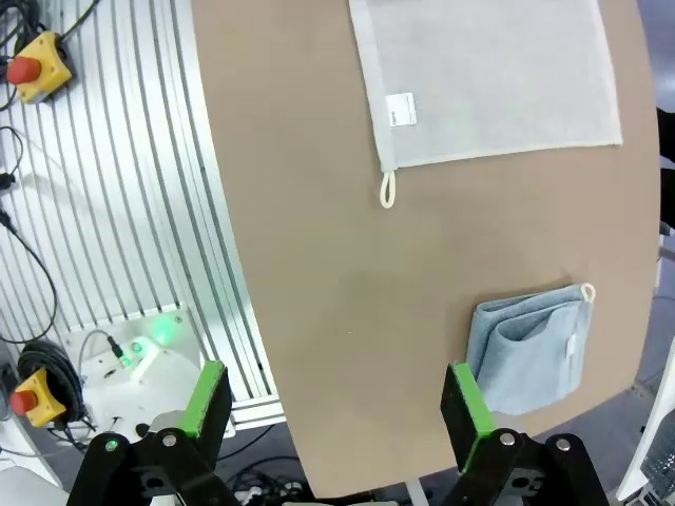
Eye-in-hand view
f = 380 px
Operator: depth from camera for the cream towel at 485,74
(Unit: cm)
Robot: 34.7
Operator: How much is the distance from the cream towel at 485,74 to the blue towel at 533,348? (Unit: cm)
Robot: 31.7
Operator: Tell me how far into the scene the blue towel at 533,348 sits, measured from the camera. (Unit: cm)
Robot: 41.1
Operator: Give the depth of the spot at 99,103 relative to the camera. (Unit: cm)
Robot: 42.2
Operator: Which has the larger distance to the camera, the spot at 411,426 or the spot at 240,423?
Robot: spot at 240,423
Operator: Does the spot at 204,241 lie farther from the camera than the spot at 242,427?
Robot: Nope
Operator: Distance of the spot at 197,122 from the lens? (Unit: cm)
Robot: 45.1
